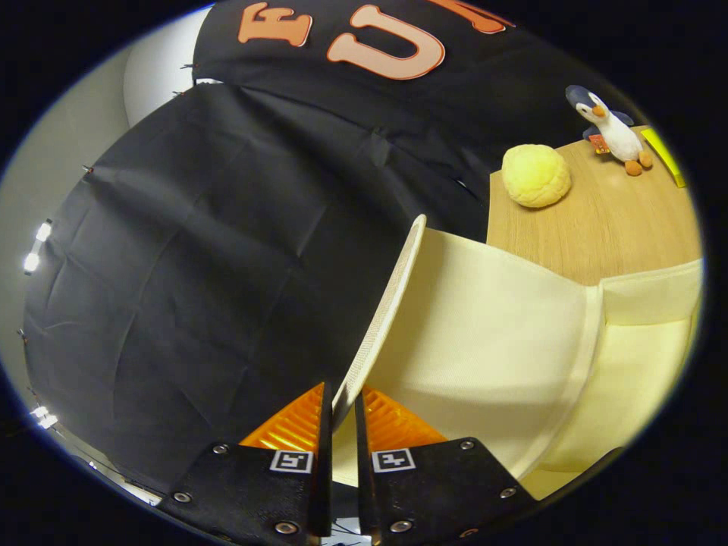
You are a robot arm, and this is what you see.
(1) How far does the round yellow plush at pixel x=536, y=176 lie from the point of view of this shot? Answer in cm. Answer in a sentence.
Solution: From the viewpoint of this photo, the round yellow plush at pixel x=536, y=176 is 35.4 cm away.
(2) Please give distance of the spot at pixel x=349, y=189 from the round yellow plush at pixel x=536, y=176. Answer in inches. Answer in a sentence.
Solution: The spot at pixel x=349, y=189 and the round yellow plush at pixel x=536, y=176 are 23.3 in apart.
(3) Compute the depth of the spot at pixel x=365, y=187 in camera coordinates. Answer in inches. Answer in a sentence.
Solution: The camera sees the spot at pixel x=365, y=187 at a depth of 32.1 in.
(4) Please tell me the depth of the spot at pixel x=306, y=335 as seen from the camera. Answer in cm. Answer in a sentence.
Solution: From the viewpoint of this photo, the spot at pixel x=306, y=335 is 68.5 cm away.
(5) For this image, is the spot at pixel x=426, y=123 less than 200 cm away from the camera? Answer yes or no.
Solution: Yes
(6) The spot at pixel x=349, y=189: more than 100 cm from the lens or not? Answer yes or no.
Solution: No
